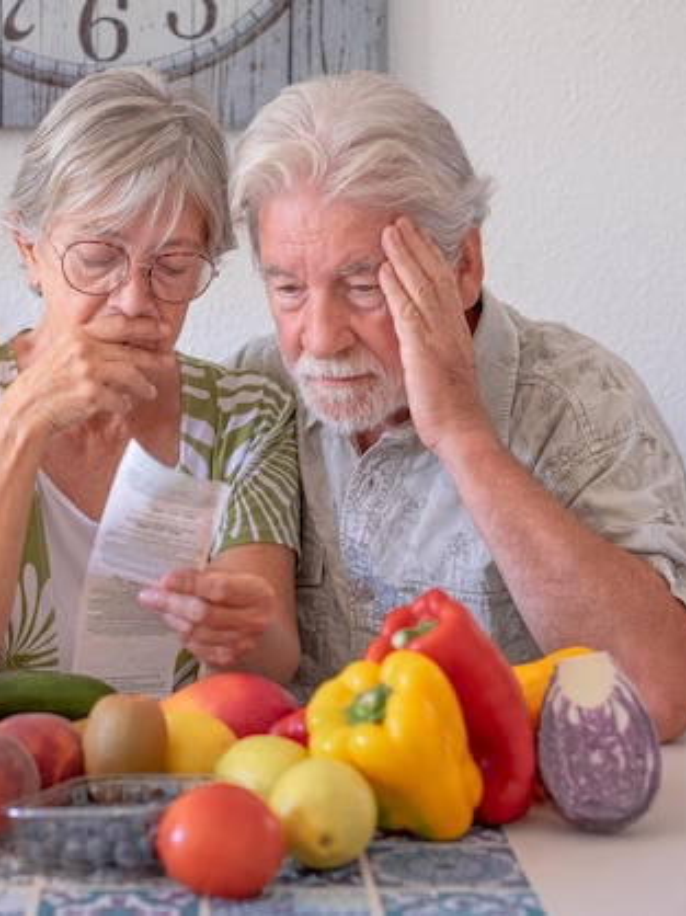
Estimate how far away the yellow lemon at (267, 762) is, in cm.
118.4
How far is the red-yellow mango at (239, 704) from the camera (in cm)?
132.4
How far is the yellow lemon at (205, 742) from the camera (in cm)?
124.7
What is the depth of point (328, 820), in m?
1.127
